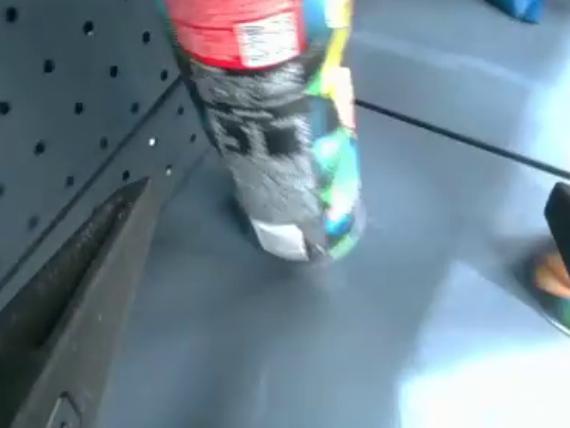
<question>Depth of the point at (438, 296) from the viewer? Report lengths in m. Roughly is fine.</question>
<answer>0.25m from the camera.</answer>
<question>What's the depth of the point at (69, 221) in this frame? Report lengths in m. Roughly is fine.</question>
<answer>0.25m from the camera.</answer>
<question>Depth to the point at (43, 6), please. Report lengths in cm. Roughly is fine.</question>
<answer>Around 19cm.</answer>
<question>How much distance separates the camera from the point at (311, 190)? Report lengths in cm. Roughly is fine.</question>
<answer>Somewhere near 22cm.</answer>
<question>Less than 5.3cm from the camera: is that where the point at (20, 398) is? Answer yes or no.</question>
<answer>No.</answer>
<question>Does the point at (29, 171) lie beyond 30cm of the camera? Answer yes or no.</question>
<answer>No.</answer>
